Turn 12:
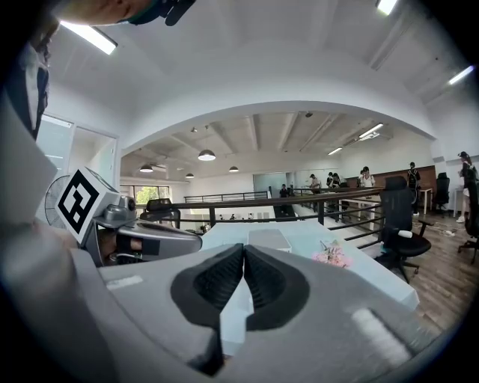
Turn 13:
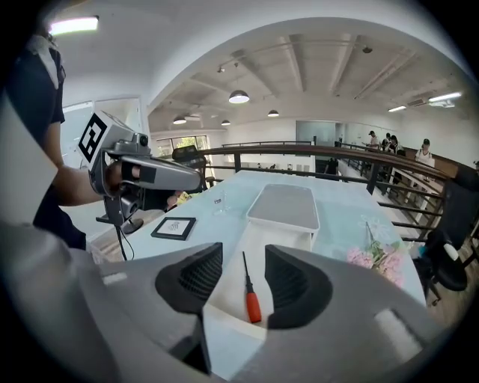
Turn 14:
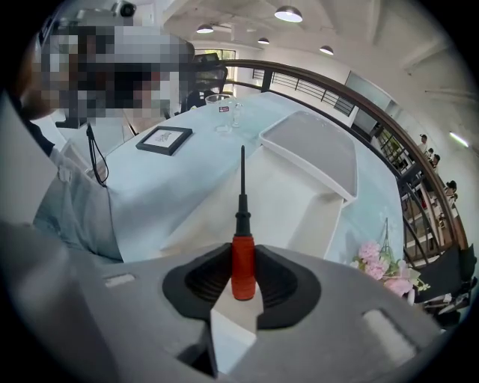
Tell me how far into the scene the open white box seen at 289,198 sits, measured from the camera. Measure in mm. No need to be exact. 210 mm.
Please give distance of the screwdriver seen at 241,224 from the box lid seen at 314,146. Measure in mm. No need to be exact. That's roughly 212 mm.
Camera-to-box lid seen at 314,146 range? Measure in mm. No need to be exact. Roughly 200 mm.
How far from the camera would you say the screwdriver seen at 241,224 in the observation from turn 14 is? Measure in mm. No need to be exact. Close to 113 mm.
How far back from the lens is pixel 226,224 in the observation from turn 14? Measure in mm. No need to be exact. Depth: 180 mm.
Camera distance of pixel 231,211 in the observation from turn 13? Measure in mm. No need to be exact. Depth: 485 mm.
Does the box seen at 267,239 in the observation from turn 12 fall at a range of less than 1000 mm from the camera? Yep.
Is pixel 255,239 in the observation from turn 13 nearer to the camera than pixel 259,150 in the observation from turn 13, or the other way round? Pixel 255,239 in the observation from turn 13, it seems.
